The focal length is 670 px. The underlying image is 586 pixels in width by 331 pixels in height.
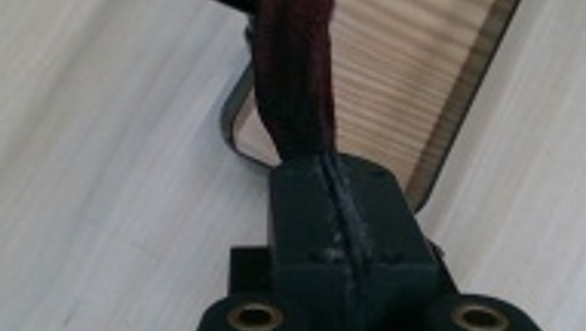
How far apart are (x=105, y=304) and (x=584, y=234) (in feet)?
0.735

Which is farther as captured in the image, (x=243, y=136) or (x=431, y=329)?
(x=243, y=136)

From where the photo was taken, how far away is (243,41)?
33.9 cm

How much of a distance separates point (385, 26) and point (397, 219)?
0.799 ft

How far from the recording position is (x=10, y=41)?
1.139 feet

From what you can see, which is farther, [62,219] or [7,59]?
[7,59]

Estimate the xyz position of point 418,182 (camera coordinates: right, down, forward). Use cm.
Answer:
(5.7, 0.8, 30.8)

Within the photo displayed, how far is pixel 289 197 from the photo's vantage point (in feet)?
0.348

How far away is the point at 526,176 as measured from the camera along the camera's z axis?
315 mm

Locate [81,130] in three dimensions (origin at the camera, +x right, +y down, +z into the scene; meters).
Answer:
(-0.108, -0.018, 0.333)

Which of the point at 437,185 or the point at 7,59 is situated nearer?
the point at 437,185

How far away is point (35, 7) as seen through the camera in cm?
35.1

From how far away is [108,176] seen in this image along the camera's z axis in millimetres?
326

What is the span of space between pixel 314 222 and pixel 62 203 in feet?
0.849

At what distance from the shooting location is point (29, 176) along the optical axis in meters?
0.329

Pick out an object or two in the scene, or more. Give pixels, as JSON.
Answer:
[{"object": "bow tie strap", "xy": [299, 32]}]

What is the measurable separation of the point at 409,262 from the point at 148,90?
0.890ft

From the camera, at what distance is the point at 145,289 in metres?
0.312
